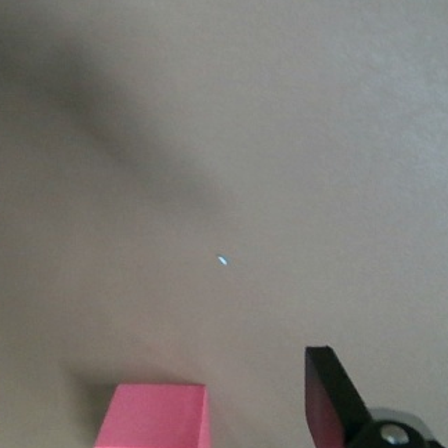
The distance from the camera to the red-pink block is 11.7in.
